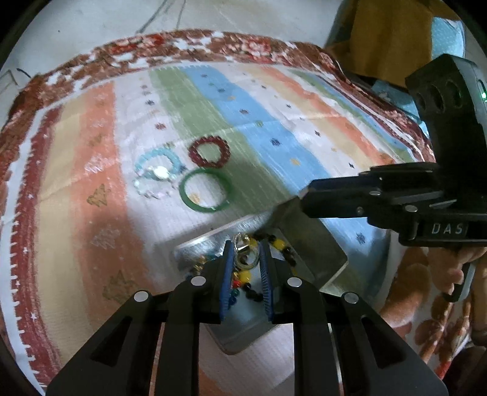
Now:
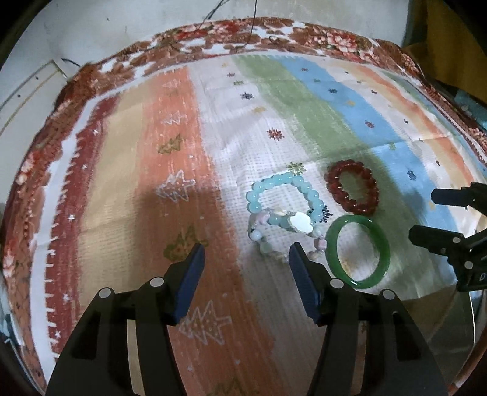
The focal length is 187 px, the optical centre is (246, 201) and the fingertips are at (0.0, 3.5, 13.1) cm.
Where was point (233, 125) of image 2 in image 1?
[134, 124]
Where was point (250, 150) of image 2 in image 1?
[141, 137]
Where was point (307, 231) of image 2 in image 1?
[165, 177]
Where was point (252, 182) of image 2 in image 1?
[139, 156]
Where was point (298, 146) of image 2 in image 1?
[174, 132]
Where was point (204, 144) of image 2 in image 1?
[115, 138]
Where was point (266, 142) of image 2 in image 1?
[152, 132]
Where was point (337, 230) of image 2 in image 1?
[188, 176]
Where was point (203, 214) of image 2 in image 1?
[109, 176]
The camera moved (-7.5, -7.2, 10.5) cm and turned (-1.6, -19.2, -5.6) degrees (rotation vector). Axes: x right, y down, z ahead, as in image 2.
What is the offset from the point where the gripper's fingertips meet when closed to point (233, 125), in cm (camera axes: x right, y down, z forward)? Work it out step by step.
Same point in image 1: (134, 124)
Lens distortion: too large to triangulate
Depth ~ 23.8 cm
Right of the camera ~ -1.8 cm
Down from the camera ~ -10.2 cm
Offset = (right, down, depth) - fingertips = (-1.8, -10.2, 23.8) - (0.0, 3.5, 13.1) = (-1.8, -13.7, 10.7) cm
Between the fingers? no
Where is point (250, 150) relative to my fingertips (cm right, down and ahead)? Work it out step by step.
Same point in image 1: (141, 137)
Lens distortion: too large to triangulate
Depth ~ 21.3 cm
Right of the camera ~ 0.5 cm
Down from the camera ~ -6.0 cm
Offset = (right, down, depth) - fingertips = (0.5, -6.0, 21.3) - (0.0, 3.5, 13.1) = (0.5, -9.5, 8.2) cm
Between the fingers? no
